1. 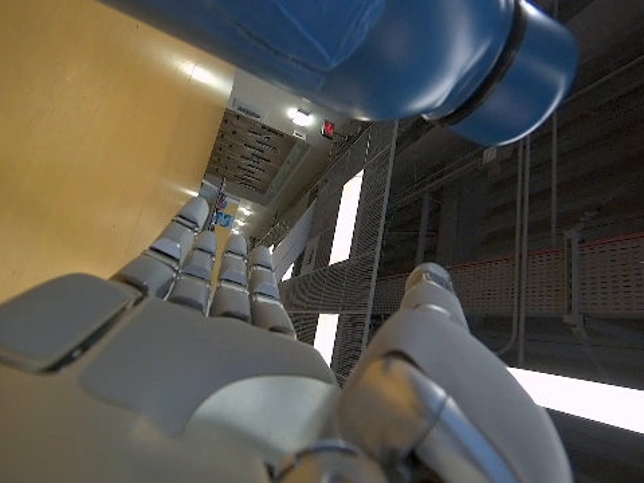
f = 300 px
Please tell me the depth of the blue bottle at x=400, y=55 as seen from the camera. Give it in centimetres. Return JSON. {"answer_cm": 9}
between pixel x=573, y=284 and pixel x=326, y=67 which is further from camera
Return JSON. {"answer": "pixel x=573, y=284"}
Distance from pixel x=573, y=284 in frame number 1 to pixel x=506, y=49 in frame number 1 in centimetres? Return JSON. {"answer_cm": 200}
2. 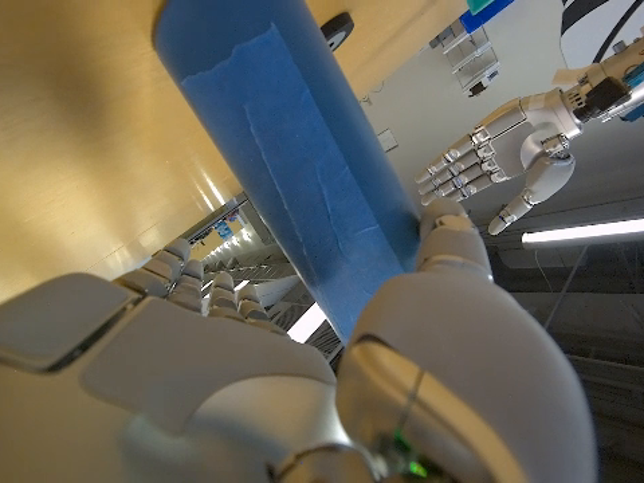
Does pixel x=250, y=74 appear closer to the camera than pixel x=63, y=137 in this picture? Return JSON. {"answer": true}
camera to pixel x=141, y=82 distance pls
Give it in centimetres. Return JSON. {"answer_cm": 14}
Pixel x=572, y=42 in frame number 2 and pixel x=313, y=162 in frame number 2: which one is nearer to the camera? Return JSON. {"answer": "pixel x=313, y=162 in frame number 2"}
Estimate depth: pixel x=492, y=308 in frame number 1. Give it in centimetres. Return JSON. {"answer_cm": 210}
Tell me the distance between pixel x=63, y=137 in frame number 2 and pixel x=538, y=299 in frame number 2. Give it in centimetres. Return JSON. {"answer_cm": 341}
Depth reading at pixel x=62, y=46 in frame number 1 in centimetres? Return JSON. {"answer_cm": 21}
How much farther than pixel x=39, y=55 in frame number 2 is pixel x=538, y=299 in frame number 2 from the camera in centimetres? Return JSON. {"answer_cm": 276}
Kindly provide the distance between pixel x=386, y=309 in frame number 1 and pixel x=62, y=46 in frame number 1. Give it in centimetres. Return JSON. {"answer_cm": 314}
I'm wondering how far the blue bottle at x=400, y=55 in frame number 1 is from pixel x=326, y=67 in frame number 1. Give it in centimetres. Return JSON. {"answer_cm": 2}
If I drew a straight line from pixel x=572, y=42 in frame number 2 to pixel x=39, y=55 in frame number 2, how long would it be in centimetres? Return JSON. {"answer_cm": 421}
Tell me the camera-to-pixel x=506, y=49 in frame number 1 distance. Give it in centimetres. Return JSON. {"answer_cm": 11}
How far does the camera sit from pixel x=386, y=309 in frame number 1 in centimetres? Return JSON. {"answer_cm": 312}
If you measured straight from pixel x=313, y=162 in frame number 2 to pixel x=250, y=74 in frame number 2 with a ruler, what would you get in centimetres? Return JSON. {"answer_cm": 4}
